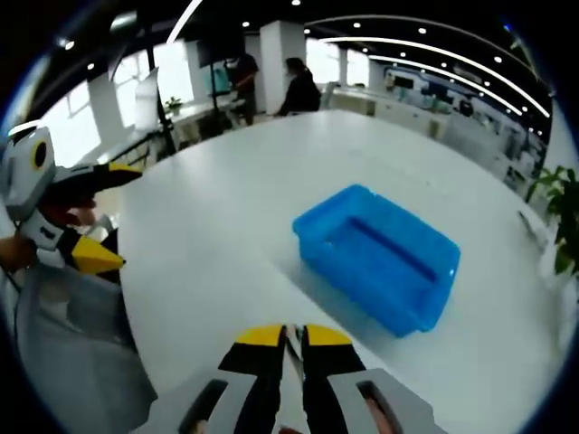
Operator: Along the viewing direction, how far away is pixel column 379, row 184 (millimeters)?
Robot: Somewhere near 347 mm.
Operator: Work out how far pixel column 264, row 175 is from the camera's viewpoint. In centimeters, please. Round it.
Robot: Somewhere near 38 cm.
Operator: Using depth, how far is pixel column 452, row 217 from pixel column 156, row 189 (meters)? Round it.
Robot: About 0.66 m apart.
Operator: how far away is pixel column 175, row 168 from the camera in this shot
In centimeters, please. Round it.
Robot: It's roughly 46 cm from the lens.
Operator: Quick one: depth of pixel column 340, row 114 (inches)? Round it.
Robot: Somewhere near 34 in.
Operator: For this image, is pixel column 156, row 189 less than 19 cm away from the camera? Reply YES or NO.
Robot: NO
